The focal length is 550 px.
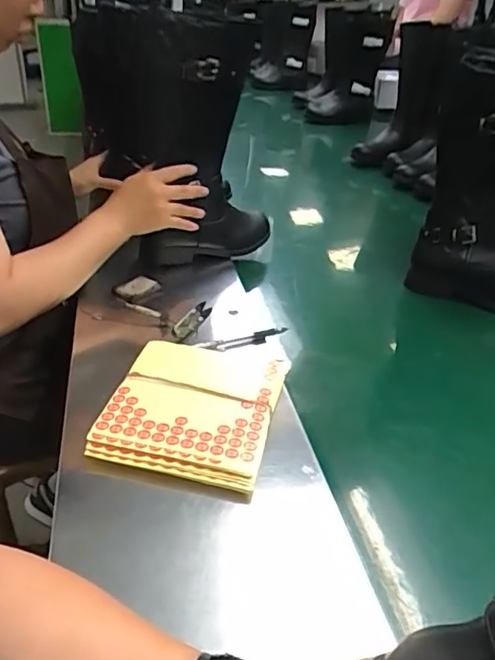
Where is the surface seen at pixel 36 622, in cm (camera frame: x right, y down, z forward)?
(-12.4, 17.2, 30.8)

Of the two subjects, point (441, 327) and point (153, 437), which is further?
point (441, 327)

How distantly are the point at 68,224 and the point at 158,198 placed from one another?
13.2 cm

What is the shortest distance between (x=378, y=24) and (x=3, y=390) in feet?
6.860

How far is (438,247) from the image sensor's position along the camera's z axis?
0.898 metres

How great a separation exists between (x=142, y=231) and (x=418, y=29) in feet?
4.328

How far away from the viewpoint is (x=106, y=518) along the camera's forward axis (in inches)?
17.58

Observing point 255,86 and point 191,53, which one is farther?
point 255,86

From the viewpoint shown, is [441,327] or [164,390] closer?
[164,390]

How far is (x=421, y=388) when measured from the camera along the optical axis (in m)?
1.046

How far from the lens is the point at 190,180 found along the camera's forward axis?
82.6 cm

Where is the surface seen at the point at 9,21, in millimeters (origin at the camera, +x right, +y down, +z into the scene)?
(-280, -362, 643)

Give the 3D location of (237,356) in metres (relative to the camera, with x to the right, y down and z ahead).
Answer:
(-0.014, 0.032, 0.663)

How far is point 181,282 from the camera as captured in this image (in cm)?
90.9

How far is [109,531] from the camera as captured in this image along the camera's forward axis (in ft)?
1.427

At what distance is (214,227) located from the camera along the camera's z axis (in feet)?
2.884

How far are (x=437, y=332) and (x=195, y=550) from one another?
683mm

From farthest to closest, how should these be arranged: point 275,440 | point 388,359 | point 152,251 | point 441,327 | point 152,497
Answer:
point 388,359 > point 441,327 > point 152,251 > point 275,440 > point 152,497

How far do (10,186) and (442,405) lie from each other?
0.809 metres

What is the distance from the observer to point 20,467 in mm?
809

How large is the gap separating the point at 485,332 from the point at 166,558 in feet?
2.299

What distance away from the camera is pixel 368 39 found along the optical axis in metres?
2.078

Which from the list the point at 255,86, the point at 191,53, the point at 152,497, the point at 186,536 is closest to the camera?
the point at 186,536
